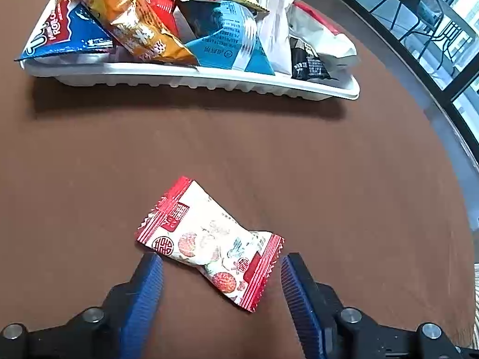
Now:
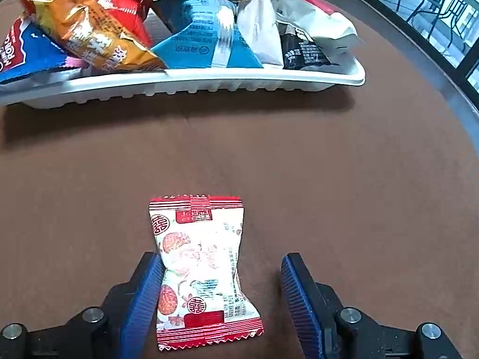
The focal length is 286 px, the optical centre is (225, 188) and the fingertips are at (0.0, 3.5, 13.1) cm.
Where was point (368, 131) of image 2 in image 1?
[359, 141]
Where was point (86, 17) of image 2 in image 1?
[133, 9]
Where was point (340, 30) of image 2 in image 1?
[342, 50]
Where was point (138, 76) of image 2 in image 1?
[171, 68]
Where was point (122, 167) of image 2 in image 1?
[148, 146]
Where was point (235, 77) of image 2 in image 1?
[250, 81]
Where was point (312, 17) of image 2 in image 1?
[320, 35]
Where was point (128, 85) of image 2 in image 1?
[159, 75]
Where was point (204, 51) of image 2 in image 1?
[228, 55]
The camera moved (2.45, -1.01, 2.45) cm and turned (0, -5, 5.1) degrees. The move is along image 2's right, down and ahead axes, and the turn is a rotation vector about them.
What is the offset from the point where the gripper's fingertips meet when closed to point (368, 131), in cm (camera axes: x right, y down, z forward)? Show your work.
Same point in image 1: (359, 141)
Lens distortion: too large to triangulate
Depth by eye ≈ 21.7 cm
Right of the camera ≈ 12.1 cm
Down from the camera ≈ -4.8 cm
From the fingertips = (right, down, depth) - fingertips = (12.1, -4.8, 21.7) - (0.0, 3.5, 13.1) = (12.1, -8.3, 8.6) cm
Would closing now pinch that exact spot? no
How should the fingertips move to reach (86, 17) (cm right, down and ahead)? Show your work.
Same point in image 1: (133, 9)
Lens distortion: too large to triangulate
Depth by eye ≈ 12.7 cm
Right of the camera ≈ -7.9 cm
Down from the camera ≈ -9.7 cm
From the fingertips = (right, down, depth) - fingertips = (-7.9, -9.7, 12.7) - (0.0, 3.5, 13.1) = (-7.9, -13.2, -0.4) cm
Would closing now pinch that exact spot? no
